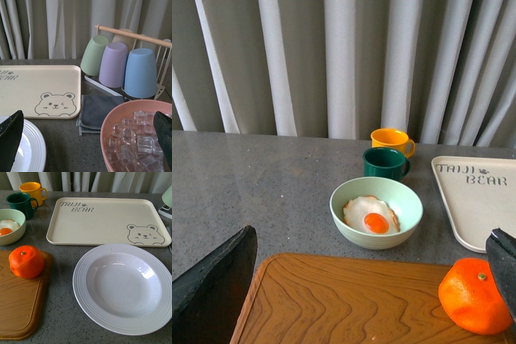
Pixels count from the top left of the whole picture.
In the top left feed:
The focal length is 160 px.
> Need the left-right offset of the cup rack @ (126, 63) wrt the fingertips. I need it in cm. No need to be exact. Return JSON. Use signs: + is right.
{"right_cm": 12}
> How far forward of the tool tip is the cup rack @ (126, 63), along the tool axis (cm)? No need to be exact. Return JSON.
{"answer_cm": 28}
